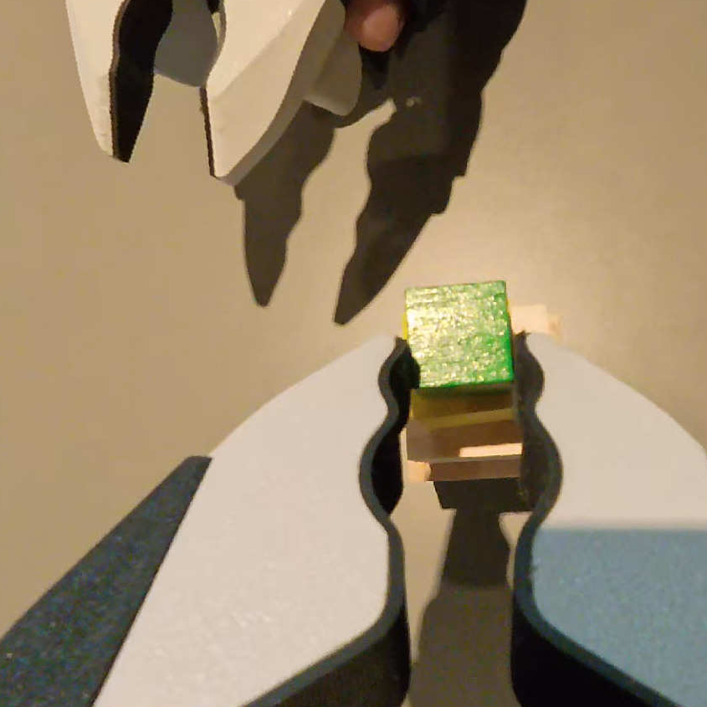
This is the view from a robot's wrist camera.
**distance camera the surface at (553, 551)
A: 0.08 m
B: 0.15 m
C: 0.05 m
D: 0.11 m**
A

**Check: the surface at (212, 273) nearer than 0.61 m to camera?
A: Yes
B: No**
A

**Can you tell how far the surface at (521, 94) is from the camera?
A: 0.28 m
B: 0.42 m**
A

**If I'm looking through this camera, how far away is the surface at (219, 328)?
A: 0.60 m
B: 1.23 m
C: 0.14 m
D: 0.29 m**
D

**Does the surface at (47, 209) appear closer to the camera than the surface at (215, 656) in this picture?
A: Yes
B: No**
B

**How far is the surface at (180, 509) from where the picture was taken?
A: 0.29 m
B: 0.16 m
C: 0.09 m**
C

